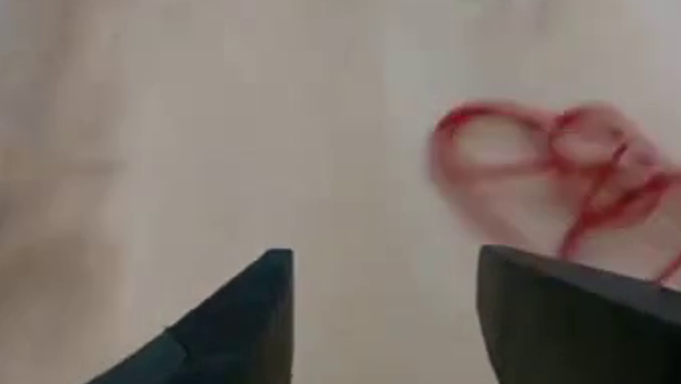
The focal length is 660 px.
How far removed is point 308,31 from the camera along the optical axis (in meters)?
0.227

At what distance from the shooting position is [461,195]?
0.604ft

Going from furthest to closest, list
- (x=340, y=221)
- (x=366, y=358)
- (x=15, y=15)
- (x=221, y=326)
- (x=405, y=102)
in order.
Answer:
(x=15, y=15) > (x=405, y=102) > (x=340, y=221) > (x=366, y=358) > (x=221, y=326)

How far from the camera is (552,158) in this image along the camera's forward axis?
0.619 feet

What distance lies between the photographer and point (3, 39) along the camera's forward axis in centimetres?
23.6

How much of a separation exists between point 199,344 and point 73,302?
11.7 cm

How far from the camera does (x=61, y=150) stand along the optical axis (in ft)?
0.668

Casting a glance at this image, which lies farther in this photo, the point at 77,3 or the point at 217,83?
the point at 77,3

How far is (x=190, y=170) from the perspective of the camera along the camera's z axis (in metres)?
0.196

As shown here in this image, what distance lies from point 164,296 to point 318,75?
87mm

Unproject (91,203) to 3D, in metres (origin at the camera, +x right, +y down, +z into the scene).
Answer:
(-0.073, 0.003, 0.191)

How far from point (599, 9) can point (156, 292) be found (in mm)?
171

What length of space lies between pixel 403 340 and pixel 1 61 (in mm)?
174

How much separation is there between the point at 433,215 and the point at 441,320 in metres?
0.031

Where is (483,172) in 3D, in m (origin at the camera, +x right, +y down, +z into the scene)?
(0.041, -0.006, 0.187)

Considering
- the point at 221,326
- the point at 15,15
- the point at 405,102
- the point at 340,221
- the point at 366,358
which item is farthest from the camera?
the point at 15,15

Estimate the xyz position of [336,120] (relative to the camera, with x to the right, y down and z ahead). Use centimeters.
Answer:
(-0.1, -2.2, 20.3)

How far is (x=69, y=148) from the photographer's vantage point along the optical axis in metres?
0.204

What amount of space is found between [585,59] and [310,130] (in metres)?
0.091

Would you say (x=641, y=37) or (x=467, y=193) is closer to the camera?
(x=467, y=193)

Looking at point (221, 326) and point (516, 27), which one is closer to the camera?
point (221, 326)

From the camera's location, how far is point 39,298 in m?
0.175

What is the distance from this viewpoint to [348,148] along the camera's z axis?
0.644 ft
